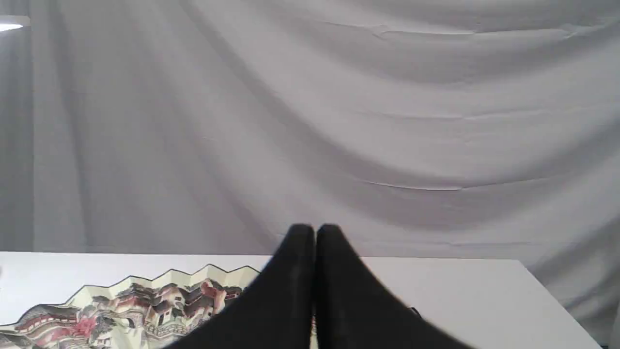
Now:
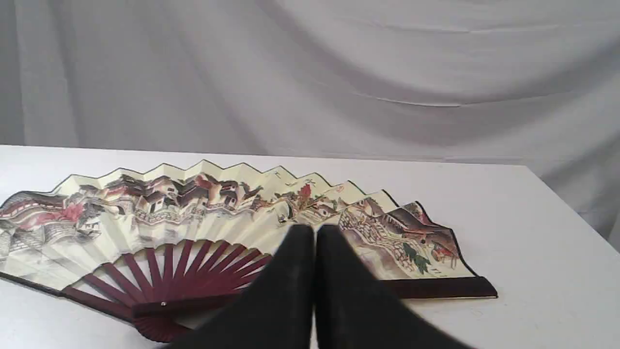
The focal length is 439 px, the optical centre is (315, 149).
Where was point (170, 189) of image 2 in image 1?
[177, 298]
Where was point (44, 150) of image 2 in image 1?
[58, 257]
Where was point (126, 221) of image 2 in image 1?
[136, 336]
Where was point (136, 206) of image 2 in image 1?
[145, 318]
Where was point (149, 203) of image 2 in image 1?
[157, 314]
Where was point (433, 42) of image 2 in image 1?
[426, 129]
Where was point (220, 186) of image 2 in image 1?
[224, 293]
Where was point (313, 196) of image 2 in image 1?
hidden
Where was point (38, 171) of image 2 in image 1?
[53, 281]
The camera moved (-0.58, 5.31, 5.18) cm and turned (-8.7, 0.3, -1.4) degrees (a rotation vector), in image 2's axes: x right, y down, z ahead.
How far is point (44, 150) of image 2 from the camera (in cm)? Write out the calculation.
Match in image 1: (58, 257)
Lens distortion: small
With the camera's turn undone = (58, 257) rotated by (8.7, -0.3, 1.4) degrees = (59, 182)
Shift in y = 182 - 150 = 32 px
Pixels from centre = 182 - 149 = 33 px
Depth = (focal length * move down - pixels from centre * move ahead) / shift = (439 * 5.31 - 33 * 5.18) / 32 = (2331.09 - 170.94) / 32 = 2160.15 / 32 = 67.5 cm
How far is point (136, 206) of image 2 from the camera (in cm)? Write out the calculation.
Match in image 1: (145, 318)
Lens distortion: small
With the camera's turn undone = (145, 318) rotated by (8.7, -0.3, 1.4) degrees = (147, 241)
Shift in y = 241 - 206 = 35 px
Pixels from centre = 241 - 149 = 92 px
Depth = (focal length * move down - pixels from centre * move ahead) / shift = (439 * 5.31 - 92 * 5.18) / 35 = (2331.09 - 476.56) / 35 = 1854.53 / 35 = 53.0 cm
